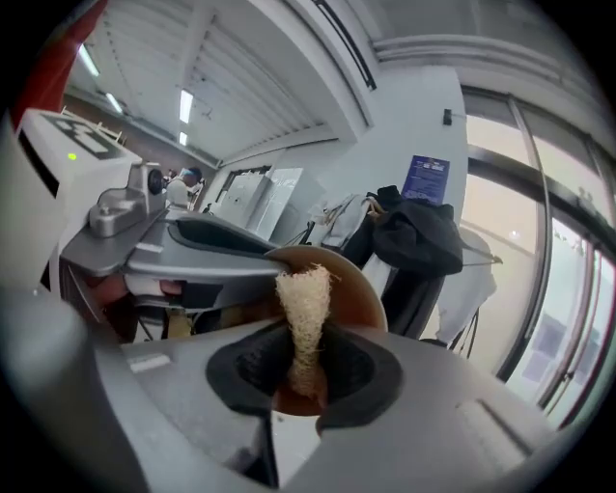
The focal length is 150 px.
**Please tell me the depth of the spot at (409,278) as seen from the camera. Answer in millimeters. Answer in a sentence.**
The camera is separated from the spot at (409,278) by 507 mm.

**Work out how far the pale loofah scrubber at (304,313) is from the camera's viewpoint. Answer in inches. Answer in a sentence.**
Relative to the camera, the pale loofah scrubber at (304,313) sits at a depth of 4 in.

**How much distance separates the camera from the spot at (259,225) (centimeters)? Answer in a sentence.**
The spot at (259,225) sits 125 cm from the camera.

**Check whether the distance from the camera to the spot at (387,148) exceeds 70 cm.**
Yes.

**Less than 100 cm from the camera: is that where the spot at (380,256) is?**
Yes.

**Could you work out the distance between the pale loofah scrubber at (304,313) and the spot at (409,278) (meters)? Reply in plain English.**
Straight-line distance, the pale loofah scrubber at (304,313) to the spot at (409,278): 0.59 m.

